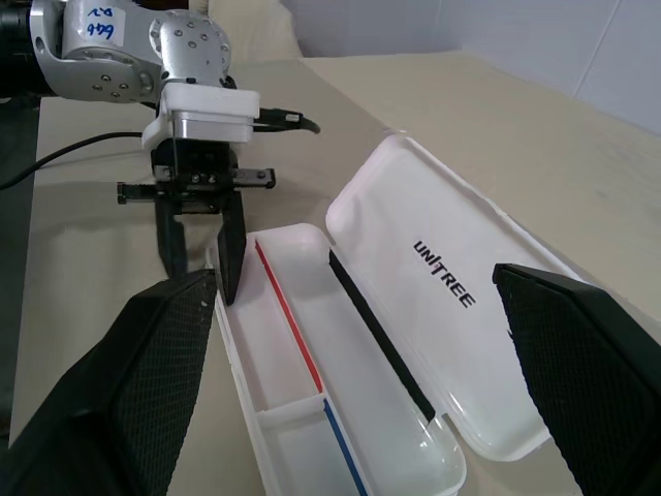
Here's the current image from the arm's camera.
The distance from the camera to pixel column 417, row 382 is 221 millimeters.
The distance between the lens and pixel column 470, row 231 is 223 millimeters.
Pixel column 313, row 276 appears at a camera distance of 292 millimeters.
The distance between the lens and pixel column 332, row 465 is 199 millimeters.
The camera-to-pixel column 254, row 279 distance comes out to 284 millimeters.
